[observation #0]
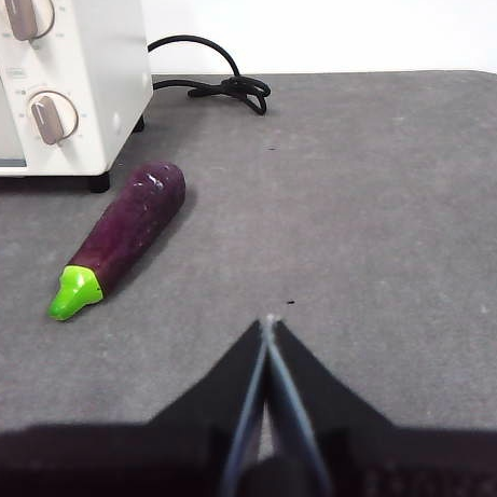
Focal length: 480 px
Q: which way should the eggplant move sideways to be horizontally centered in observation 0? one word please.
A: right
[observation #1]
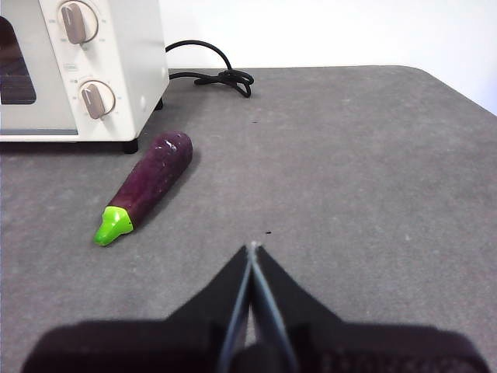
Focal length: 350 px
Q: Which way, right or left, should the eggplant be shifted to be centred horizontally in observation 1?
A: right
